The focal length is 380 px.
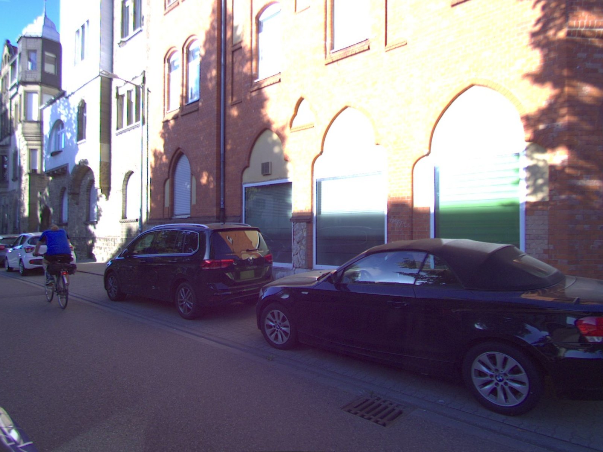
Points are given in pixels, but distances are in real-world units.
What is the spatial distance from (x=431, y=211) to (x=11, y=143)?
34292 millimetres

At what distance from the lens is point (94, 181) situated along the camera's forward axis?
18.2m

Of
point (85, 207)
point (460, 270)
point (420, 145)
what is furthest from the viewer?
point (85, 207)

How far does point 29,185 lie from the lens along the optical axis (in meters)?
25.9

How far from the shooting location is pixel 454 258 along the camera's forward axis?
11.7ft

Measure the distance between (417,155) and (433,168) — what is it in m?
0.38

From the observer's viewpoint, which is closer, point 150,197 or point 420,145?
point 420,145

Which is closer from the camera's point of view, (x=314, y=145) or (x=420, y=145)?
(x=420, y=145)

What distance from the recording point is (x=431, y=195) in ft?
24.6

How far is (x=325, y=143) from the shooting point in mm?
9218

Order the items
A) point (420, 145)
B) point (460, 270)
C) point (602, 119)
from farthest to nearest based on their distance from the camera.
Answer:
1. point (420, 145)
2. point (602, 119)
3. point (460, 270)

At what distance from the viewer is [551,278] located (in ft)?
10.7

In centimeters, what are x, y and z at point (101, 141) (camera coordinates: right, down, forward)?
(-914, -376, 1697)

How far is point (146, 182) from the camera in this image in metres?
14.8

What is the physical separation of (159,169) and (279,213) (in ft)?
96.1

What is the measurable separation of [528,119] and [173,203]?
10948mm

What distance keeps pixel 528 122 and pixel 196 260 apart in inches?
235

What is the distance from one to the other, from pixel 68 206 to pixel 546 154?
22275mm

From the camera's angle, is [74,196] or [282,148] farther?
[74,196]

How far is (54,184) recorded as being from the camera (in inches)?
879

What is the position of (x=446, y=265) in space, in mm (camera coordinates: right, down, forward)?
(1413, 373, 3696)

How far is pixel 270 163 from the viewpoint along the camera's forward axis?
10345mm

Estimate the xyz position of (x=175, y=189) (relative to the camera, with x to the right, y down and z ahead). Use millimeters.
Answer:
(-4514, -1276, 13337)
